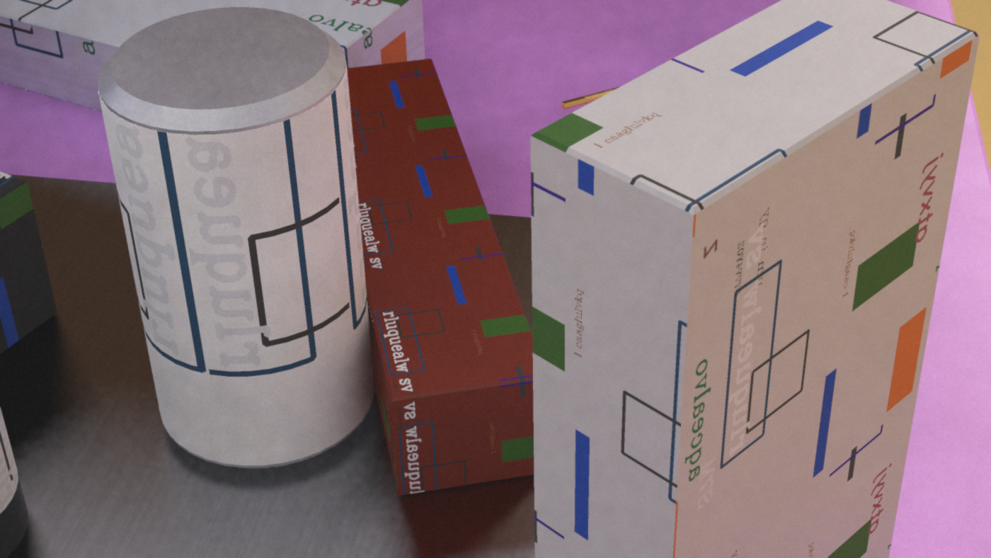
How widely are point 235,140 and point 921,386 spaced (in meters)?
0.231

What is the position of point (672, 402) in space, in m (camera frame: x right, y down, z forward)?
(0.032, 0.022, 0.286)

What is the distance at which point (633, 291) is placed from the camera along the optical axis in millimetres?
281

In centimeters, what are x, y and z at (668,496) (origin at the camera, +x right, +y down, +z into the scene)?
(3.3, 4.1, 30.0)

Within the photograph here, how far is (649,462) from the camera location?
0.299 meters

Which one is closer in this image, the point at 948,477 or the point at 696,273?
the point at 696,273

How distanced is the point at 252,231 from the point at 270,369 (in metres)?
0.047

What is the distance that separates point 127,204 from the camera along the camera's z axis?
1.396ft

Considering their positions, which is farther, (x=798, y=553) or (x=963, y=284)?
(x=963, y=284)

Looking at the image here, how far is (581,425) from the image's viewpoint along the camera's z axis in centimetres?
31.0

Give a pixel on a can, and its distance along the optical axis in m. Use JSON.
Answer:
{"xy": [243, 231], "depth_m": 0.415}

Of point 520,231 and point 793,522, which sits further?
point 520,231

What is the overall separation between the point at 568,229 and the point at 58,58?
410 millimetres

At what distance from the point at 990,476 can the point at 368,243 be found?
0.200 m

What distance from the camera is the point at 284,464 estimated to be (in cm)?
46.4

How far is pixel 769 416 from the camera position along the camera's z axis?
1.025 feet

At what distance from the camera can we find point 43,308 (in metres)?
0.526

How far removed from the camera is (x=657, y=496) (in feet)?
0.992
